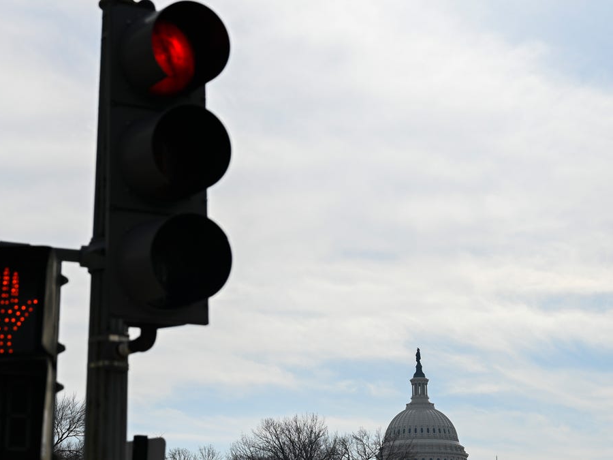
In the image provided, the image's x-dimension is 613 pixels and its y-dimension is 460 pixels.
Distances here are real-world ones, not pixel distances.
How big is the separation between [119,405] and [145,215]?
0.64m

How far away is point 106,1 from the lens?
4139 mm

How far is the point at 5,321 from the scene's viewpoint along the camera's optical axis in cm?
362

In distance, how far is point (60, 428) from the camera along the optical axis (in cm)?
6564

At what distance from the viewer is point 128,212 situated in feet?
12.6

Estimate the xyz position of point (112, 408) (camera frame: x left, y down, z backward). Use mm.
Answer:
(651, 598, -3817)

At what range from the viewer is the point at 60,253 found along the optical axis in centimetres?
386

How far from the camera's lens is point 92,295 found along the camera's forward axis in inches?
151

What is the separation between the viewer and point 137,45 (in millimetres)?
3907

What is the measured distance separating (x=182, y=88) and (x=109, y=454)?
4.23 ft

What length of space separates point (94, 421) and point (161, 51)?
1287mm

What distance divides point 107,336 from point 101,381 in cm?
15

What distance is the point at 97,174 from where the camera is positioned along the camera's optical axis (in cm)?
401

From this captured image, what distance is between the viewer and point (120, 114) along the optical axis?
12.9 feet

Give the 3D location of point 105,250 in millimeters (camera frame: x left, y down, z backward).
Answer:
(668, 68, -3795)

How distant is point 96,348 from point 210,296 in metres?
0.43

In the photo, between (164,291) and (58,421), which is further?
(58,421)

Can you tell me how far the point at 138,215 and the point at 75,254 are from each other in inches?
10.0

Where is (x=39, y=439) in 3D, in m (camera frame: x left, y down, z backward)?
(0.81, 0.63, -3.45)

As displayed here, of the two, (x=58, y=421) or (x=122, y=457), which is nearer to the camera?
(x=122, y=457)
